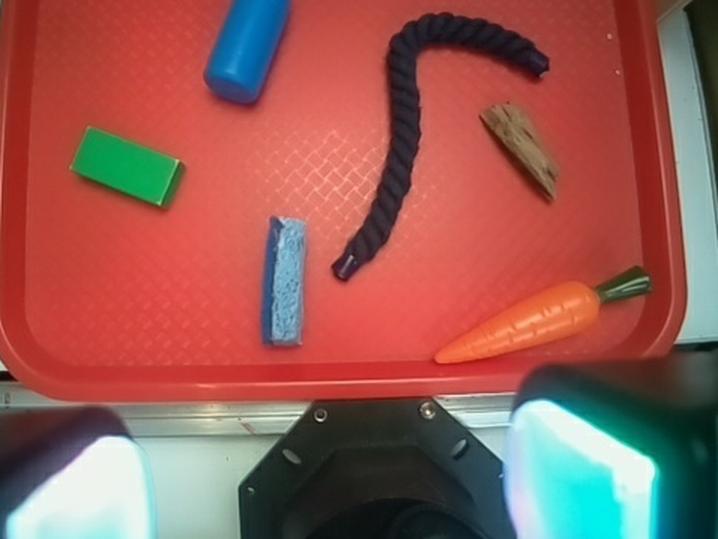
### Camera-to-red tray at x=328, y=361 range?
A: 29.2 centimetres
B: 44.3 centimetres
A

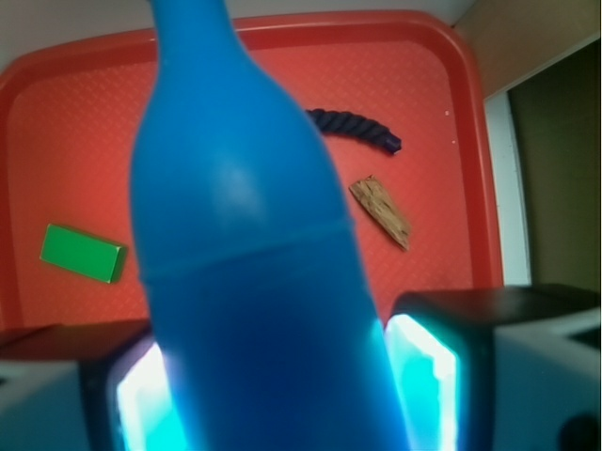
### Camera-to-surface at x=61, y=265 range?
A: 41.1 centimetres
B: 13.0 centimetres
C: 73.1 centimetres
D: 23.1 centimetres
D

